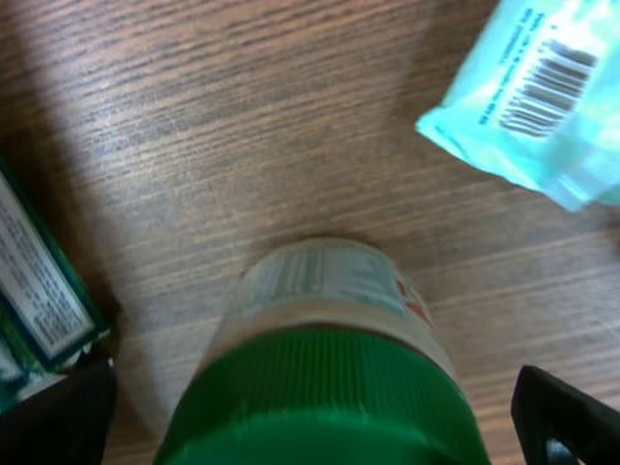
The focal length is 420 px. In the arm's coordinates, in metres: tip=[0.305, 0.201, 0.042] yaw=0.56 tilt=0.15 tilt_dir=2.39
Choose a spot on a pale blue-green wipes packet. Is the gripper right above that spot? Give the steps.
Pale blue-green wipes packet: at (578, 83)
Spot straight below the gripper: (320, 288)
Offset right in the image ≈ 0.062 m
Offset up in the image ≈ 0.066 m
Image right, in the arm's axes = (cos(yaw), sin(yaw)) = (cos(0.56), sin(0.56)) = (0.847, 0.531)
Image up, in the arm's axes = (-sin(yaw), cos(yaw)) = (-0.531, 0.847)
Move = offset right * image right + offset up * image up = 0.062 * (0.847, 0.531) + 0.066 * (-0.531, 0.847) = (0.017, 0.089) m
Goal = tip + move = (0.305, 0.201) + (0.017, 0.089) = (0.322, 0.290) m
Distance to move = sqrt(0.017^2 + 0.089^2) = 0.091 m
Lined up (within 0.02 m)? 0.091 >= 0.02, so no
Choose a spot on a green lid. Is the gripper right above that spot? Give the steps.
Green lid: at (319, 395)
Spot straight below the gripper: (320, 288)
Offset right in the image ≈ 0.002 m
Offset up in the image ≈ 0.019 m (as if seen from straight overhead; perspective puts the point's pixel below the landing spot)
Image right, in the arm's axes = (cos(yaw), sin(yaw)) = (cos(0.56), sin(0.56)) = (0.847, 0.531)
Image up, in the arm's axes = (-sin(yaw), cos(yaw)) = (-0.531, 0.847)
Move = offset right * image right + offset up * image up = 0.002 * (0.847, 0.531) + 0.019 * (-0.531, 0.847) = (-0.008, 0.017) m
Goal = tip + move = (0.305, 0.201) + (-0.008, 0.017) = (0.297, 0.218) m
Distance to move = sqrt((-0.008)^2 + 0.017^2) = 0.019 m
Lined up (within 0.02 m)? 0.019 < 0.02, so yes
